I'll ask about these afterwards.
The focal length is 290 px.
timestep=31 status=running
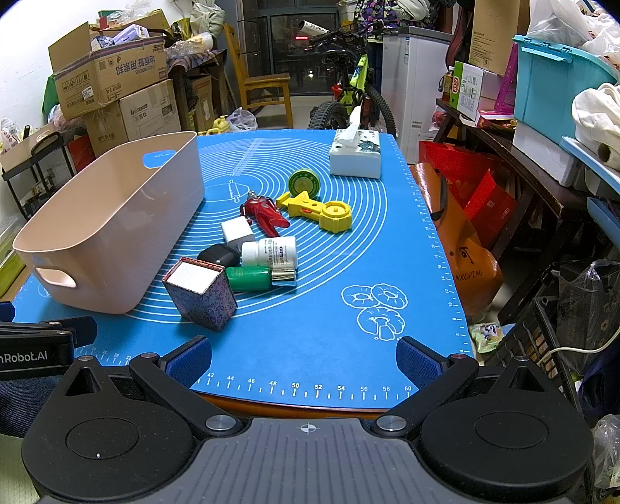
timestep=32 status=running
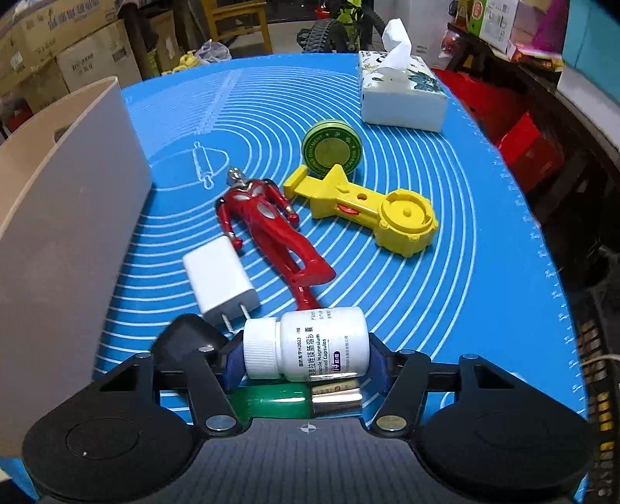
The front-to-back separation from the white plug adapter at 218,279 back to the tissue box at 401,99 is 7.6 centimetres.
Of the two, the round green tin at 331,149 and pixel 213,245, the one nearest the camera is pixel 213,245.
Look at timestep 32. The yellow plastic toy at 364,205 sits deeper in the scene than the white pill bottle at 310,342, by 7.3 centimetres.
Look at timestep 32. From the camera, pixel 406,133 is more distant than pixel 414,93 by 3.5 centimetres.
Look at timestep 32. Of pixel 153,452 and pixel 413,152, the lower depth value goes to pixel 153,452.
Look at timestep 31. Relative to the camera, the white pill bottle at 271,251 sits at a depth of 30.5 centimetres.
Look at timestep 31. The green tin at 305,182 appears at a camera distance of 41.5 centimetres.
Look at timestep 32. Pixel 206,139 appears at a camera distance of 27.7 centimetres.
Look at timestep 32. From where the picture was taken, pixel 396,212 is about 18.6 centimetres away.
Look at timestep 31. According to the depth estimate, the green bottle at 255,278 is 29.7 centimetres from the camera.
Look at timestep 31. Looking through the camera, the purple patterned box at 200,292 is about 23.5 centimetres away.
